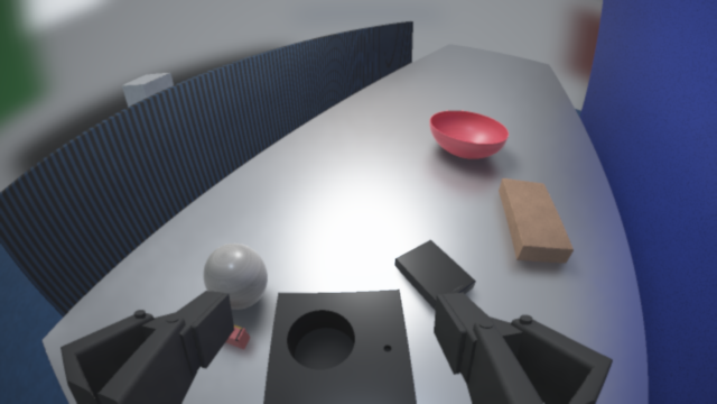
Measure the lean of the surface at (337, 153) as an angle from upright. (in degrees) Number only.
90
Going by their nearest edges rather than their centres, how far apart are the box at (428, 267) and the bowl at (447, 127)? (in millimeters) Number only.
170
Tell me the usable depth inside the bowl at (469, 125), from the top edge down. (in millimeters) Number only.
41
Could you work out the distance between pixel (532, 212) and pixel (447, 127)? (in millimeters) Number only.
237
